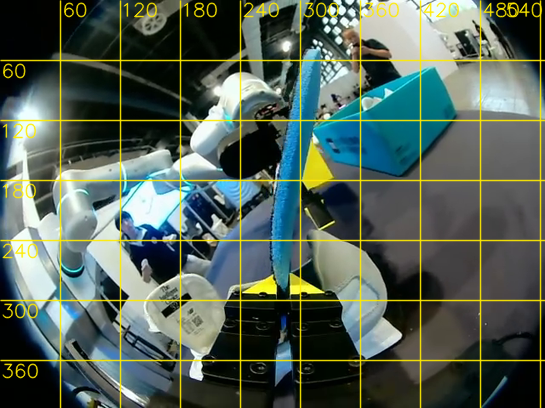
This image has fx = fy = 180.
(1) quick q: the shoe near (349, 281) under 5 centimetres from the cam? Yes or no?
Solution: no
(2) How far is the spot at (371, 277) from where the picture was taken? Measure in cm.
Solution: ~10.9 centimetres
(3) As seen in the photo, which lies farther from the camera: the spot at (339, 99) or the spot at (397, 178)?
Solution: the spot at (339, 99)
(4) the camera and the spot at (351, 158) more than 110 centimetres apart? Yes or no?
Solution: no
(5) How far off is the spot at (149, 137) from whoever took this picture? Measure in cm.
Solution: ~449.0 centimetres
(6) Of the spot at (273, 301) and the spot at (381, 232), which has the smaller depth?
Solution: the spot at (273, 301)
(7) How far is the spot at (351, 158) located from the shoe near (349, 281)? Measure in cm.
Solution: ~41.4 centimetres
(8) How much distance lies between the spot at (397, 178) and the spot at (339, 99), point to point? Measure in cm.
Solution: ~697.6 centimetres
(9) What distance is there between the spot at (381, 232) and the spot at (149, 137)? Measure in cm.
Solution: ~686.8 centimetres
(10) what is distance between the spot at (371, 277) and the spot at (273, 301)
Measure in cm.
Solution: ~7.2 centimetres
